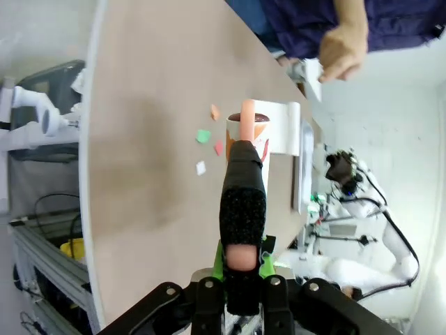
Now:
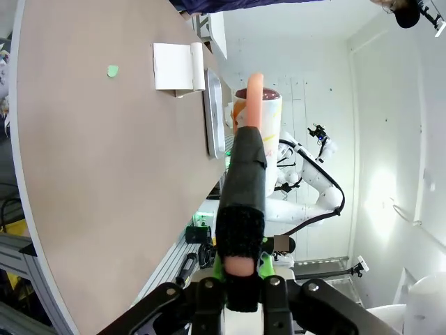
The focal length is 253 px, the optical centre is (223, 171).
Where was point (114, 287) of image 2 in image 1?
out of view
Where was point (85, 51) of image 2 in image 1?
[173, 117]
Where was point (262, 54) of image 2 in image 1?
[354, 97]
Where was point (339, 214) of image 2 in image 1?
[410, 285]
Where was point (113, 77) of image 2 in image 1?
[204, 143]
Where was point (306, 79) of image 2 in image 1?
[396, 126]
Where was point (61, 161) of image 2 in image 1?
[137, 240]
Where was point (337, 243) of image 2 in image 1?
[401, 303]
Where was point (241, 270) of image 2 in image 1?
moved
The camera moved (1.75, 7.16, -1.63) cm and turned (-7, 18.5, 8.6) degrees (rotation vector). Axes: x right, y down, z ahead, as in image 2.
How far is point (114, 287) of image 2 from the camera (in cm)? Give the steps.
Same point in image 1: out of view, so can't triangulate
Depth by eye ≈ 30.1 cm
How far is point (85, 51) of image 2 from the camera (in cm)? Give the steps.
Same point in image 1: (173, 117)
Lens distortion: too large to triangulate
Depth by eye ≈ 26.1 cm
